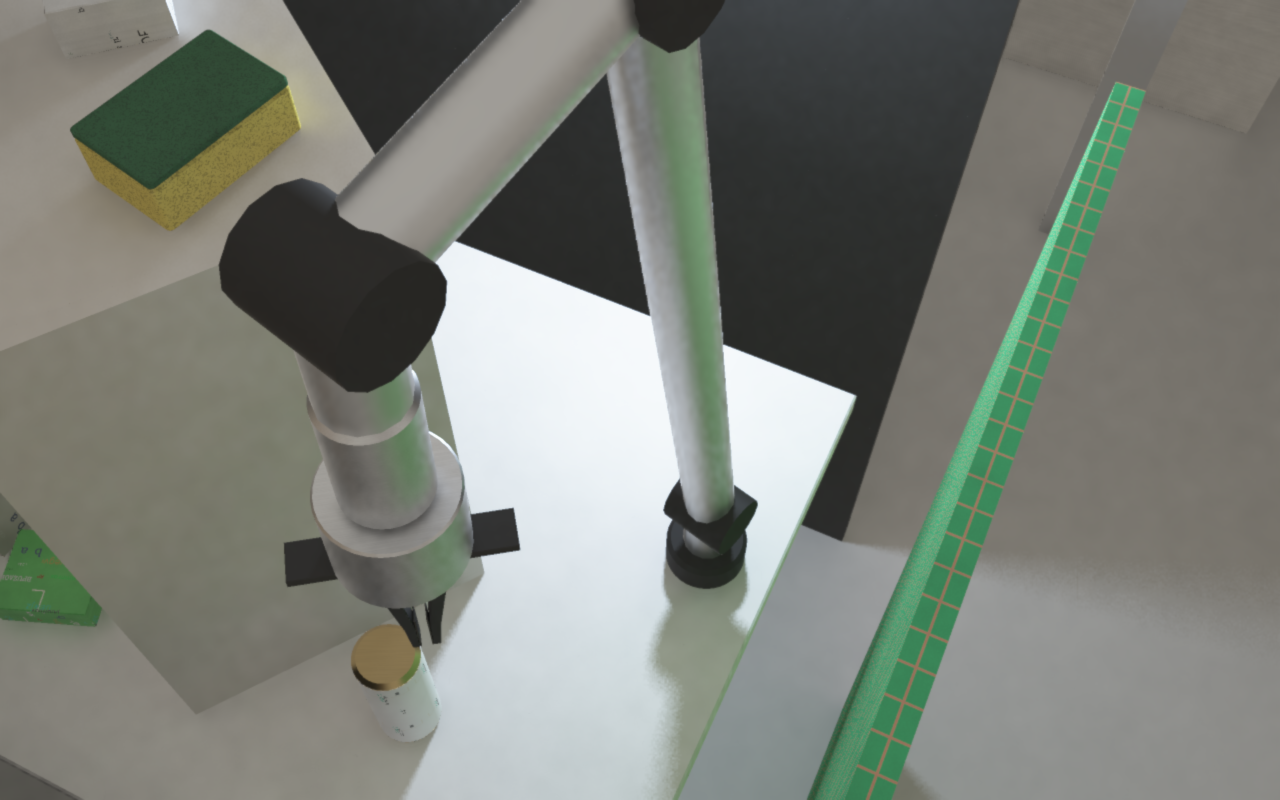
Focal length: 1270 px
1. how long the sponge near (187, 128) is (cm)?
10.9
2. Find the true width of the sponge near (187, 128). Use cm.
7.6
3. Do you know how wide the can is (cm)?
5.0
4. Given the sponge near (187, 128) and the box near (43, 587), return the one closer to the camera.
sponge
